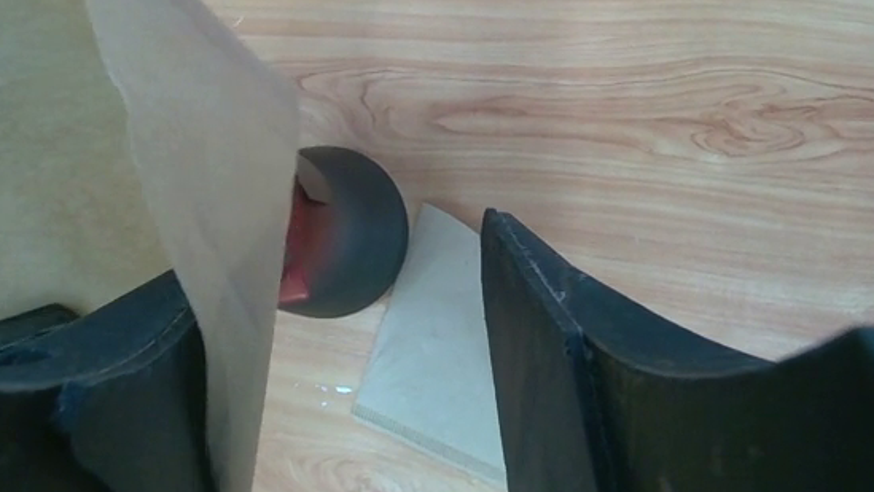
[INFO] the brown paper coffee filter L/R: left
